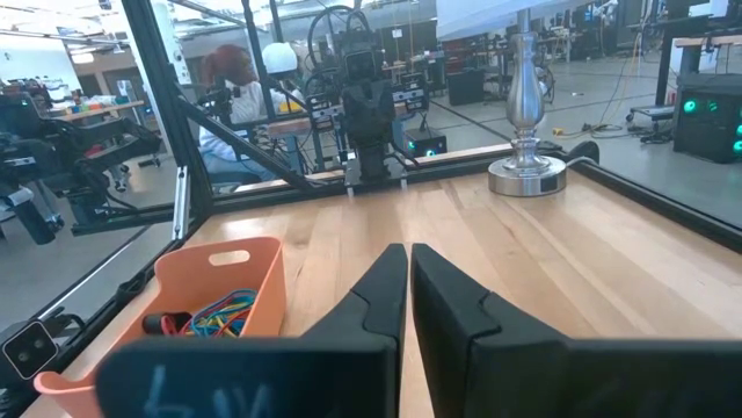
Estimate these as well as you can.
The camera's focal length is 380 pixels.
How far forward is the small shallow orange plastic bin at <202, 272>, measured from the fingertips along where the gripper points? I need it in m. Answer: 0.261 meters
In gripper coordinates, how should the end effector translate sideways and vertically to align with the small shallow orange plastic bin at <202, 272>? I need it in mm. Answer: Left by 193 millimeters and down by 153 millimeters
